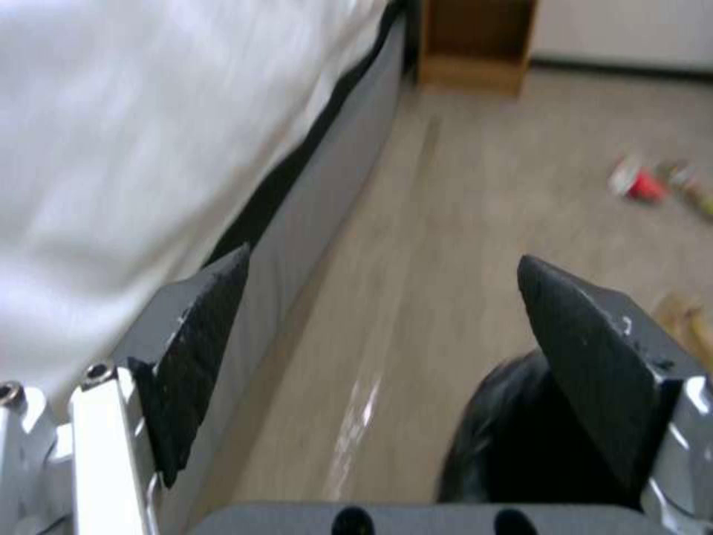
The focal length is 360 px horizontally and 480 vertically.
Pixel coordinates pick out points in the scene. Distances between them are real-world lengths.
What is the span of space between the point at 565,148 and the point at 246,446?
110.5 cm

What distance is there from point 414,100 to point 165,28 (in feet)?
3.968

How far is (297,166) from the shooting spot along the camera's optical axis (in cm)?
63.1

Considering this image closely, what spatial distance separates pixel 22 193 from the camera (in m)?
0.194

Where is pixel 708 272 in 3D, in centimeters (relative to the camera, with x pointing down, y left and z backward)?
(1.2, -75.0, -76.3)

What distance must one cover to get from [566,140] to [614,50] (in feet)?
2.047

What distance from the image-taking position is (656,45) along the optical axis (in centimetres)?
142.5

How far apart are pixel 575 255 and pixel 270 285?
66.3 cm

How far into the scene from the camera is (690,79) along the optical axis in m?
1.454

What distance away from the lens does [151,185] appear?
0.871 ft

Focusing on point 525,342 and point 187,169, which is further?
point 525,342

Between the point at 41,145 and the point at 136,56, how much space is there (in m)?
0.073

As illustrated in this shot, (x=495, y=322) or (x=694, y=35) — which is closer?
(x=495, y=322)

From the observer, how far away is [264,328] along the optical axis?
0.601 m

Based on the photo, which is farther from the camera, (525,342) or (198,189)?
(525,342)

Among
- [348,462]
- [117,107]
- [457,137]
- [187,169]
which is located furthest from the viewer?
[457,137]

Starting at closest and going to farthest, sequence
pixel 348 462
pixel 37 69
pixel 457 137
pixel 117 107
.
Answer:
pixel 37 69
pixel 117 107
pixel 348 462
pixel 457 137

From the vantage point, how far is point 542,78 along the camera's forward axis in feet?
4.898

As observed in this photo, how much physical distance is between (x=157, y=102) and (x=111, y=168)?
50 mm

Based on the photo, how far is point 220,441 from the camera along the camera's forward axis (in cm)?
52.6

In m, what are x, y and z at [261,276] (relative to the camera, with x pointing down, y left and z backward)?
(0.012, 0.148, -0.558)

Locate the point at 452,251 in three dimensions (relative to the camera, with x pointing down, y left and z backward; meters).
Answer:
(-0.023, -0.216, -0.814)

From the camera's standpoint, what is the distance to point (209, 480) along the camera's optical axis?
50.2 centimetres
